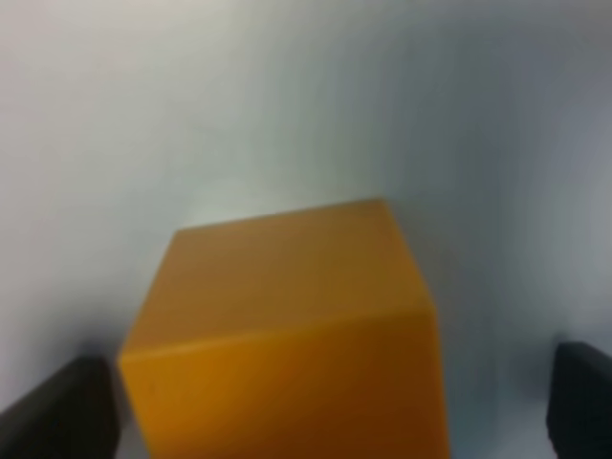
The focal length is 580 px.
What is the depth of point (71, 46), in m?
0.107
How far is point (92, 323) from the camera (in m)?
0.127
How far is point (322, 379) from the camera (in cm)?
8.5
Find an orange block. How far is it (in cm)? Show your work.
Pixel: (283, 337)
Edges: (121, 356), (436, 327)
Apparent size = √((436 − 121)² + (356 − 327)²) = 316 px
Real size ≈ 4.4 cm
Distance = focal length × real size / apparent size = 580 × 4.4 / 316 = 8.1 cm
